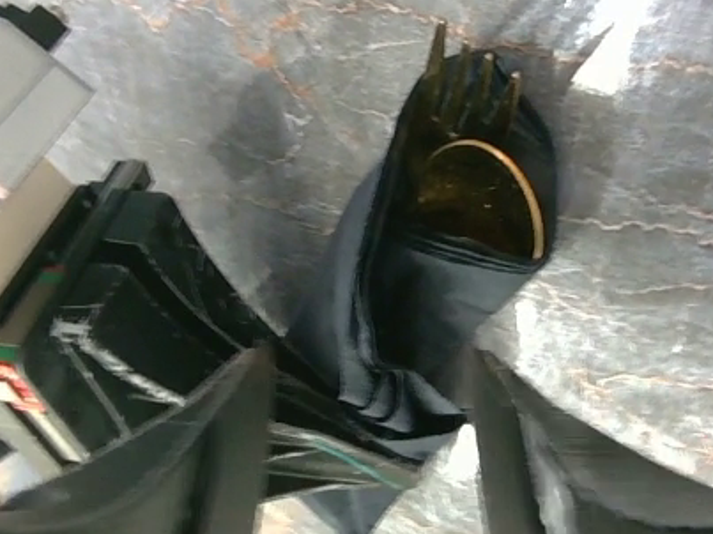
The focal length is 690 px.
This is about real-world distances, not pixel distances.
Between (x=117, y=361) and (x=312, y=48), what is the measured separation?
95 mm

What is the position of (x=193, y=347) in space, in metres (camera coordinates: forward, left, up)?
(0.190, 0.044, -0.022)

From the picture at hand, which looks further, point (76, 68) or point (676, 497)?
point (76, 68)

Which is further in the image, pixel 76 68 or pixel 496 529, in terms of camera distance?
pixel 76 68

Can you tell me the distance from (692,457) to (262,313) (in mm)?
158

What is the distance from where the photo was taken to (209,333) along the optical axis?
0.196m

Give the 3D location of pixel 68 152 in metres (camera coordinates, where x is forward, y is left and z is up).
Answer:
(0.313, 0.129, 0.051)

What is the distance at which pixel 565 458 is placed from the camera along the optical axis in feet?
0.281

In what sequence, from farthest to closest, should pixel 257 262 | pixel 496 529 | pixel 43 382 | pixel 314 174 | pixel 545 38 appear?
pixel 257 262 → pixel 314 174 → pixel 43 382 → pixel 545 38 → pixel 496 529

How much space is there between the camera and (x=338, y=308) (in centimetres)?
20.9

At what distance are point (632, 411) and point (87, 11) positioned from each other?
0.223m

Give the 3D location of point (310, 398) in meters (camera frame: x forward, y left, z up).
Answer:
(0.210, 0.014, -0.040)

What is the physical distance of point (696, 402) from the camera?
158mm

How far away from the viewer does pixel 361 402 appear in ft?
0.703

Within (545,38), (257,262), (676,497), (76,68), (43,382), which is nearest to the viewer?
(676,497)

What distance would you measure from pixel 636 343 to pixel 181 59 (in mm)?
164

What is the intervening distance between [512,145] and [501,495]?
0.249 ft

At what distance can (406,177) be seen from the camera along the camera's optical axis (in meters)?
0.171

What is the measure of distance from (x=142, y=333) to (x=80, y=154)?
0.526 ft

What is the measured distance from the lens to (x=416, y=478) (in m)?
0.222

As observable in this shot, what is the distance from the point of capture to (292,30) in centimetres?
18.8

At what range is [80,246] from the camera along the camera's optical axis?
0.176m

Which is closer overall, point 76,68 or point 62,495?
point 62,495
